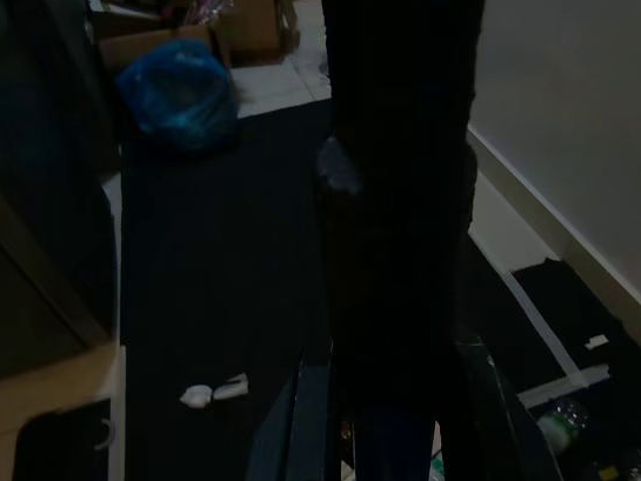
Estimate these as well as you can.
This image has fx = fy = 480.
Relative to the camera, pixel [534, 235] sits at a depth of 122.2 cm.
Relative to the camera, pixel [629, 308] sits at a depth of 97.3 cm.
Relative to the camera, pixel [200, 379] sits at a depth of 101.2 cm.
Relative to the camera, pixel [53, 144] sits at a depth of 107.2 cm.
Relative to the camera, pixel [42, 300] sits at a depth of 92.2 cm.
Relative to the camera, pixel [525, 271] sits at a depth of 114.4 cm.
